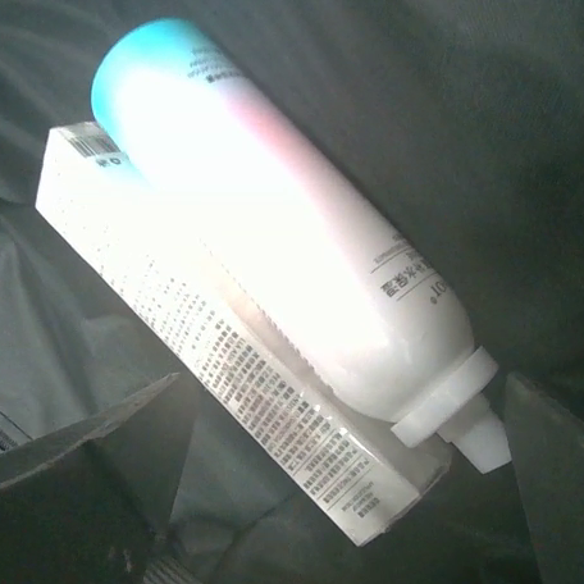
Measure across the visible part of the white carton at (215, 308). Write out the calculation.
Real span ≈ 16.0 cm
Endpoints: (49, 142), (411, 505)
Apparent span = √((411 - 49)² + (505 - 142)²) = 513 px
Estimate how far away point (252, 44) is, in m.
0.15
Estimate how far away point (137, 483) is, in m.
0.11
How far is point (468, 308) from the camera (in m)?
0.14
